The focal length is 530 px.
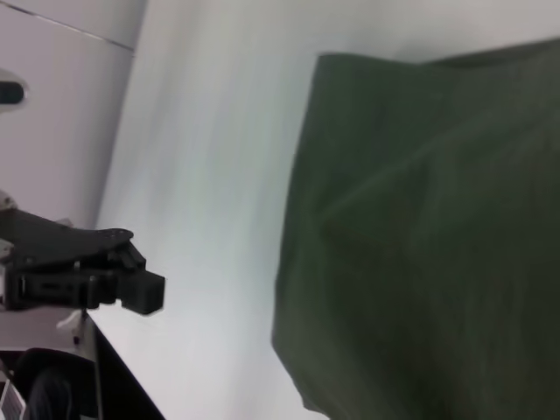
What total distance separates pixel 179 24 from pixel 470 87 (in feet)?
1.550

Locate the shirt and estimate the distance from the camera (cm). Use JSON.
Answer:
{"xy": [437, 246], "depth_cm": 27.6}

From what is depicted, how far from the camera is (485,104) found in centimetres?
26.6

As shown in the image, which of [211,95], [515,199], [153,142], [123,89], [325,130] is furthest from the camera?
[123,89]

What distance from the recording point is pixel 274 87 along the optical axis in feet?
1.480

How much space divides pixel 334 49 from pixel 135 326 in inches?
15.28

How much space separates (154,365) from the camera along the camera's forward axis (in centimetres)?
54.3

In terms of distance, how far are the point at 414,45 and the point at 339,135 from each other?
0.072 m

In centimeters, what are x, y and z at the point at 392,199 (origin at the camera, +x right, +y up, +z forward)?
(6.3, 0.7, 31.1)

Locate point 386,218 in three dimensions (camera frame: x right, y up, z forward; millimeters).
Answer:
(59, -4, 311)

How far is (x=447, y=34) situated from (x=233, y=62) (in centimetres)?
26.6

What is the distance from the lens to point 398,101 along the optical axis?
1.064ft

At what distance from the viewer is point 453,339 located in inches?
10.16

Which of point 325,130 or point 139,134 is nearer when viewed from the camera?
point 325,130

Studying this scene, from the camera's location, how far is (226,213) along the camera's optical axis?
1.579 feet

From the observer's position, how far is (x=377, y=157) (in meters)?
0.329

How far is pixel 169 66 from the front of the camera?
66.6 cm

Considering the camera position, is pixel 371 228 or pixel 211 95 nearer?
pixel 371 228
